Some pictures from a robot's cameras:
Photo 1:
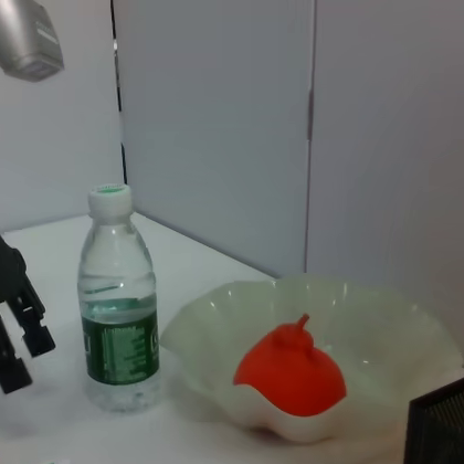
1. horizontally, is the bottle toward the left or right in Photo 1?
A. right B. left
B
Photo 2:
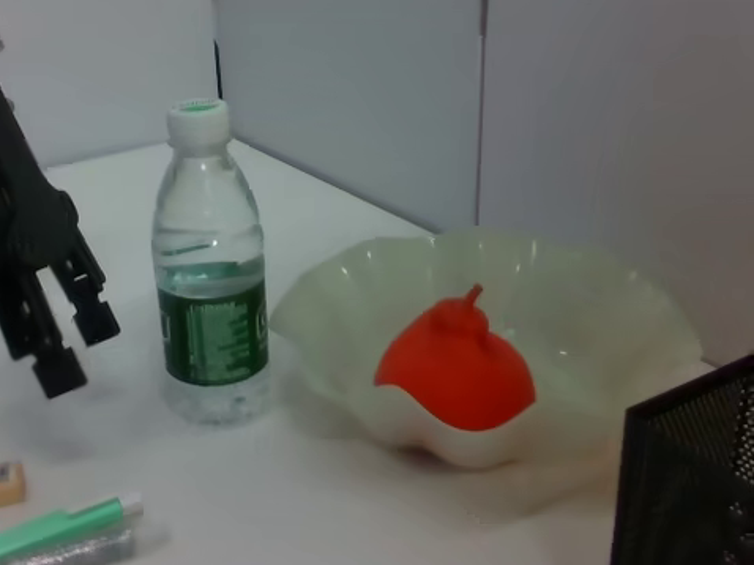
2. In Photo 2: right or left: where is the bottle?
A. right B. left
B
